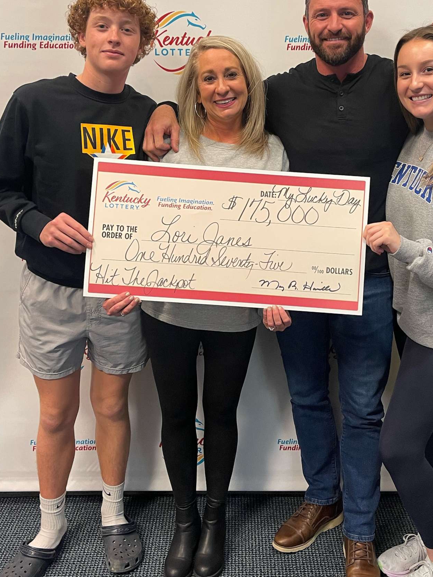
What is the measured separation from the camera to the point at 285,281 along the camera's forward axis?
1.46 meters

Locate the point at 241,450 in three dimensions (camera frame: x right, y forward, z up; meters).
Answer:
(0.11, 2.22, -0.67)

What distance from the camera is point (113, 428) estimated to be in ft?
6.16

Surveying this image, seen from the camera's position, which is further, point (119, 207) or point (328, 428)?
point (328, 428)

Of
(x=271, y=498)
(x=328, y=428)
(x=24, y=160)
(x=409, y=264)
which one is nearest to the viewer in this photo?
(x=409, y=264)

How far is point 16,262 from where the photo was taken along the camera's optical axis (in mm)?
2068

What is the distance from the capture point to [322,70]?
1524 mm

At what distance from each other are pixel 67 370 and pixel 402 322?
1.09 m

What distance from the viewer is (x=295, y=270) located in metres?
1.46

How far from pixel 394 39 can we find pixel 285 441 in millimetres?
1669

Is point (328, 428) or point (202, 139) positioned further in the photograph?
point (328, 428)

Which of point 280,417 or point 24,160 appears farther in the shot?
point 280,417

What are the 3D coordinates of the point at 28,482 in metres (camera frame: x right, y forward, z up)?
(-0.78, 2.30, -0.80)

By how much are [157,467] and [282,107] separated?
61.6 inches

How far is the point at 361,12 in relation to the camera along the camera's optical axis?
1428 mm

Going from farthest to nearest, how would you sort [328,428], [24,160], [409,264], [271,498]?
[271,498] → [328,428] → [24,160] → [409,264]

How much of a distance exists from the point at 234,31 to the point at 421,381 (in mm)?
1370

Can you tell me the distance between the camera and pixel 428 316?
1.45m

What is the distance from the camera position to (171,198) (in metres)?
1.45

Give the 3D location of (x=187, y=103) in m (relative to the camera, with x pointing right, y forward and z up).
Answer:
(-0.09, 1.51, 0.57)

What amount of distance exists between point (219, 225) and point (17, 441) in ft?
4.65

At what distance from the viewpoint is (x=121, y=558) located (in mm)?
1899

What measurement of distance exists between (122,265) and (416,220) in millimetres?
855
